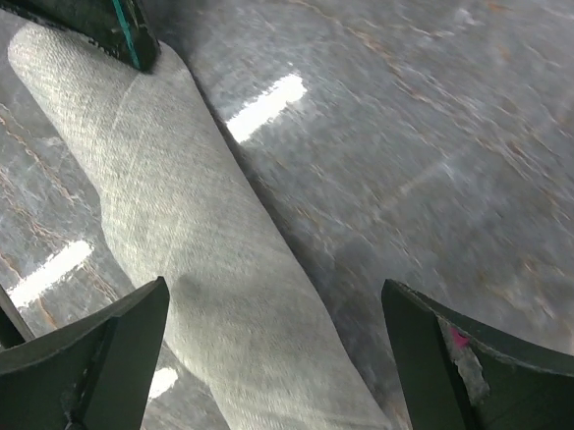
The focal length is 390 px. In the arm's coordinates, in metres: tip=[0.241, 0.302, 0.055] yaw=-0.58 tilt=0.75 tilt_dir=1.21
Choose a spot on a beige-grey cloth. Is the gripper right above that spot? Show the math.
Beige-grey cloth: at (252, 329)
Going straight down, the gripper lands at: (278, 284)
Error right in the picture: about -0.009 m
Error up in the picture: about -0.017 m
Picture right, in the arm's axes = (cos(yaw), sin(yaw)) = (cos(-0.58), sin(-0.58)) = (0.836, -0.548)
Picture up, in the arm's axes = (-sin(yaw), cos(yaw)) = (0.548, 0.836)
Move = error right * picture right + error up * picture up = -0.009 * (0.836, -0.548) + (-0.017) * (0.548, 0.836) = (-0.017, -0.009) m
New position = tip + move = (0.241, 0.302) + (-0.017, -0.009) = (0.224, 0.293) m
Distance to move = sqrt((-0.017)^2 + (-0.009)^2) = 0.019 m
Lined up (within 0.02 m)? 0.019 < 0.02, so yes
